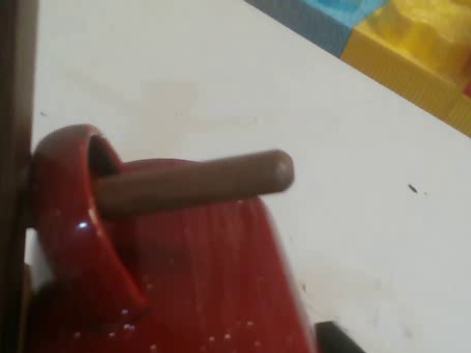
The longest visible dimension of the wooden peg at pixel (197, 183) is 4.4 cm.
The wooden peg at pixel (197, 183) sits 13.7 cm from the camera.
